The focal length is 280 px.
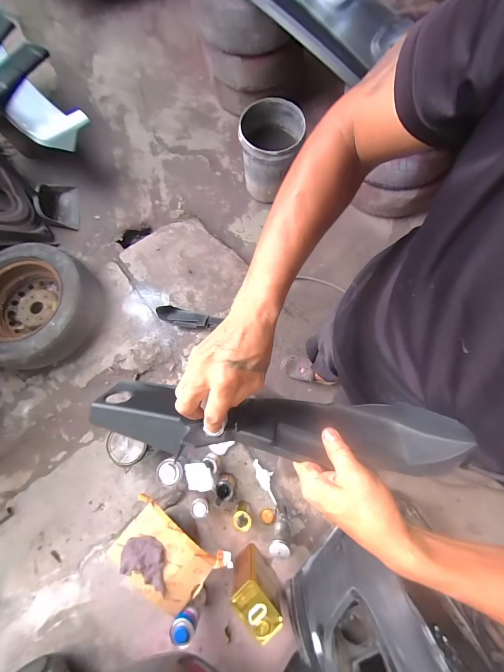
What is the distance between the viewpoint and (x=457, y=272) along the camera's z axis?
0.211 metres

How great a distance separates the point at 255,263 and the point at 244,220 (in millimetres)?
1327

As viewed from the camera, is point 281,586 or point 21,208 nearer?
point 281,586

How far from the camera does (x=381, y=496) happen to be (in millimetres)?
268

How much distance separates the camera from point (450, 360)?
25.8 centimetres

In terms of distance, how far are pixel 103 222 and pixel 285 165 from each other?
104.8 cm

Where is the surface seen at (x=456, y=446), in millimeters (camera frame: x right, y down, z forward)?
(227, 123, 310)

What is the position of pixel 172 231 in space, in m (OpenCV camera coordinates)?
(-0.426, -0.558, 1.498)

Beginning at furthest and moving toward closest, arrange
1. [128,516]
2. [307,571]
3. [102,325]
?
1. [102,325]
2. [128,516]
3. [307,571]

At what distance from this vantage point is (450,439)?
12.45 inches

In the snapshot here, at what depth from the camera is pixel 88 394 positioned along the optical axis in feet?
4.292

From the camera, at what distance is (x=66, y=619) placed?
1098 millimetres

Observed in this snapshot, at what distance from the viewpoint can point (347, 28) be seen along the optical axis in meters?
0.945

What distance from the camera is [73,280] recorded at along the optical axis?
1284 millimetres

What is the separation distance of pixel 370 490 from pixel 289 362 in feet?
3.343

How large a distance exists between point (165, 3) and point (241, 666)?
354.7 cm

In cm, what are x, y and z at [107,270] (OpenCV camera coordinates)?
(-73.8, -33.4, 142.9)

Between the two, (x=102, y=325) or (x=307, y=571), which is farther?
(x=102, y=325)

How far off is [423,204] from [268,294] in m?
1.565

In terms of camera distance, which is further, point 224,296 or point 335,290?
point 335,290

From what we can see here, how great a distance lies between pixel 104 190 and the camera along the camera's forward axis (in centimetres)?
162.1

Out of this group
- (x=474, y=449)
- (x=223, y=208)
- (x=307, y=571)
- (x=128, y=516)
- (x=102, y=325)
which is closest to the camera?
(x=474, y=449)

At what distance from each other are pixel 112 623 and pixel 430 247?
1.630 metres
